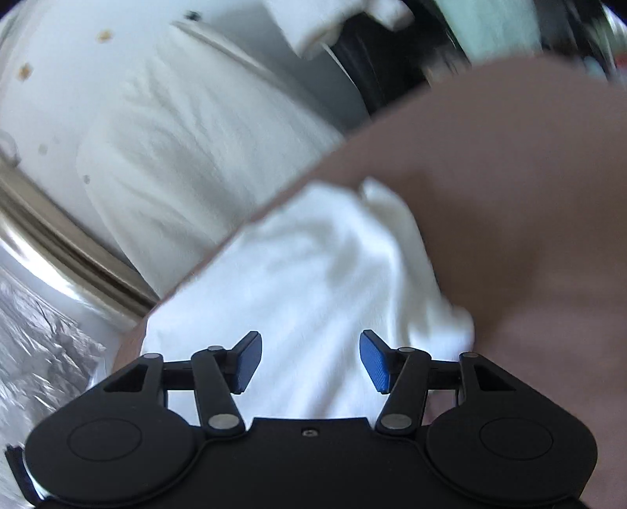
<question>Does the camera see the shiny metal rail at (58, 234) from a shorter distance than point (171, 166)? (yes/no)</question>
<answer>no</answer>
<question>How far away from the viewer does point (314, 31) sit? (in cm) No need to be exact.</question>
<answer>approximately 51cm</answer>
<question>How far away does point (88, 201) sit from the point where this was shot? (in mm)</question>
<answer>approximately 1074mm</answer>
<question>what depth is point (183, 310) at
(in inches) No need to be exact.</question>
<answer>approximately 16in</answer>
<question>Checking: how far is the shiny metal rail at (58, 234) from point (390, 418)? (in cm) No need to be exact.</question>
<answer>approximately 156cm</answer>
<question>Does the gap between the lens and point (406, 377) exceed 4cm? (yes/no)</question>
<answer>yes</answer>
